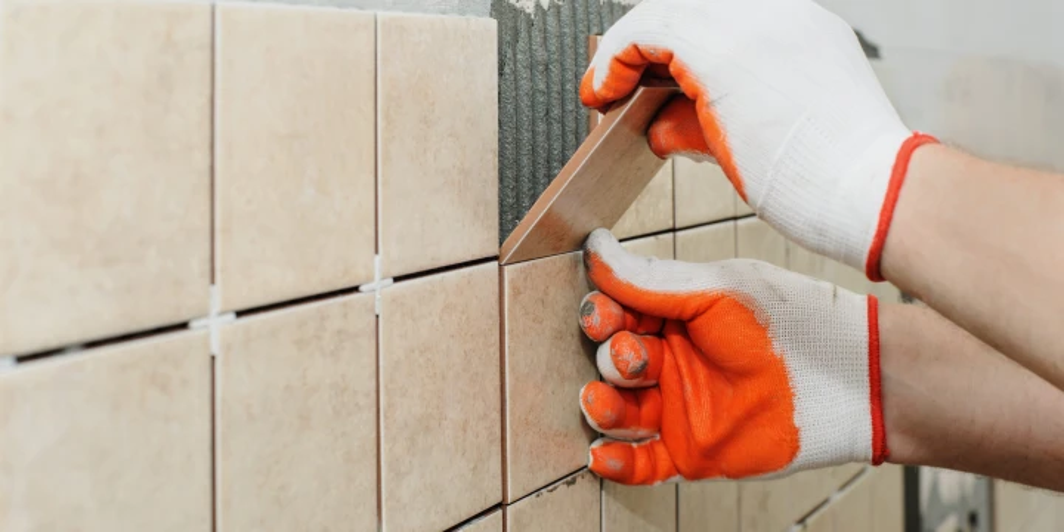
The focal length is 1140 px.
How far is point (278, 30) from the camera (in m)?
0.44
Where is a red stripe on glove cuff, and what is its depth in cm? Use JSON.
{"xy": [875, 386], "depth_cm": 58.1}
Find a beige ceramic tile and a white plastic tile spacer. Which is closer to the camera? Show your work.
Beige ceramic tile: at (436, 141), depth ~ 49.8 cm
White plastic tile spacer: at (215, 321), depth ~ 42.0 cm
Compare the depths: 42.0 < 49.8
Answer: white plastic tile spacer
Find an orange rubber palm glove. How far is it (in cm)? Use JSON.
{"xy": [724, 368], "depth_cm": 57.7}
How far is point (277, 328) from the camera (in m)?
0.44
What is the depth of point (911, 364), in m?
0.58
